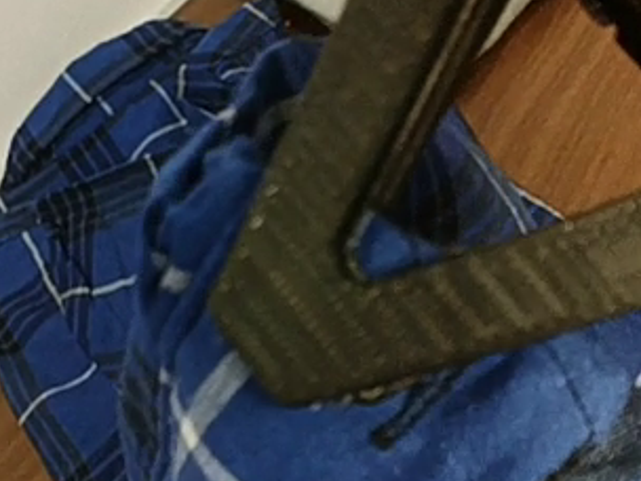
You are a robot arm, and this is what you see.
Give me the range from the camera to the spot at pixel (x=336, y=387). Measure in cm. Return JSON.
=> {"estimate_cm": 6.8}
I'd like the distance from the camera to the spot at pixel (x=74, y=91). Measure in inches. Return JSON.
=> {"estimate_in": 16.4}
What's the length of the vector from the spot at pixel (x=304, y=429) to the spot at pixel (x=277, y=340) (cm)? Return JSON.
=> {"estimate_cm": 1.4}
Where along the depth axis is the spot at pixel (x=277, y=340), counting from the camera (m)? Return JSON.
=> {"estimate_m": 0.070}
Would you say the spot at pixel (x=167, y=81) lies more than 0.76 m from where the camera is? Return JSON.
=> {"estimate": false}
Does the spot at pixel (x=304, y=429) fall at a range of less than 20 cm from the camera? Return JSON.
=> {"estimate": true}
